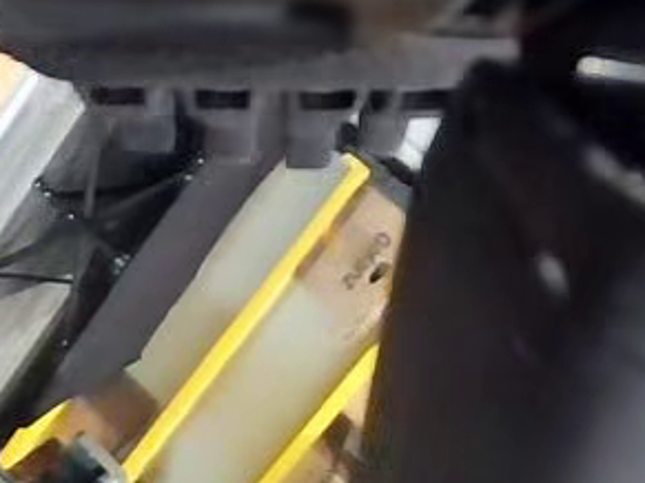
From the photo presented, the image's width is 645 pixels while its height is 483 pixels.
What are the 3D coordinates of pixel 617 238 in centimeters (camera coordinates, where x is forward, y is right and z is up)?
(4.1, 1.8, 0.0)

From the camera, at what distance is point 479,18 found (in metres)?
0.058

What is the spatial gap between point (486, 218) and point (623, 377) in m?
0.014

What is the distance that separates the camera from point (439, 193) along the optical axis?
5.3cm

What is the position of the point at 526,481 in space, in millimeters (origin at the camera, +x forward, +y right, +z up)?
(46, 13, -16)

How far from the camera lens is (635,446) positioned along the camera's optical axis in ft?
0.138

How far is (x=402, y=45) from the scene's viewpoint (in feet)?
0.237

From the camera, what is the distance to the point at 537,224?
0.149 ft

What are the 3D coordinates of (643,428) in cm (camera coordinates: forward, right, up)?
(4.2, 1.9, -1.1)

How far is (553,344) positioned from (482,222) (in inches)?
0.39

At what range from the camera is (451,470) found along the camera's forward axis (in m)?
0.053

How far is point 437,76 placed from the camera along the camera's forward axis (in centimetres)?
8.1

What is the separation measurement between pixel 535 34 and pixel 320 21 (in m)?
0.017

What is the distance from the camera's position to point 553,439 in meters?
0.044

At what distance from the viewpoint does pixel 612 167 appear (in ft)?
0.138
